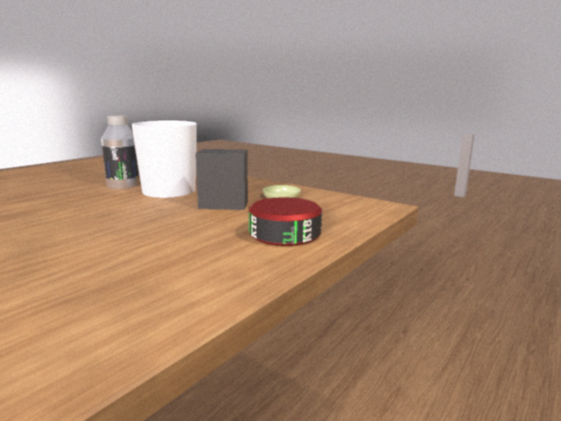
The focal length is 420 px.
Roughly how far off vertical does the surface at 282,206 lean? 90°
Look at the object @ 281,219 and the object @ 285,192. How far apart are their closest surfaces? 9.7 centimetres
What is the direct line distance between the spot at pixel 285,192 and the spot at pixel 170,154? 18.6 centimetres
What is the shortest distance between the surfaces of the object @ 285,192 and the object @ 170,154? 11.5 centimetres
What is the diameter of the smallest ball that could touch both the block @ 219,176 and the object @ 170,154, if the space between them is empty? 4.6 centimetres
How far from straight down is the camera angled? 73°
